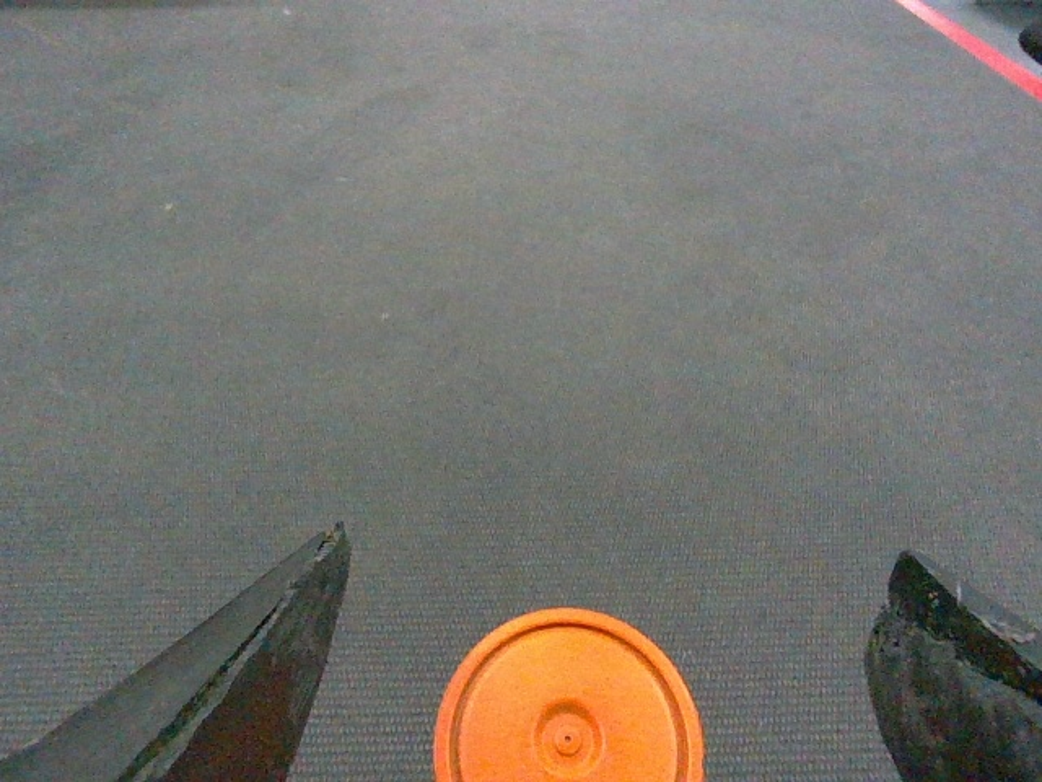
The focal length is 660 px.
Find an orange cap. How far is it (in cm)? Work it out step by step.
Location: (565, 693)
Edges: (445, 694), (689, 694)
Apparent size = 689 - 445 = 244 px
Actual size: about 3.9 cm
Depth = focal length * actual size / apparent size = 660 * 3.9 / 244 = 10.5 cm
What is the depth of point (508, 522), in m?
0.238
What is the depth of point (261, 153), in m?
0.470
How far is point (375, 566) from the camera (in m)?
0.226
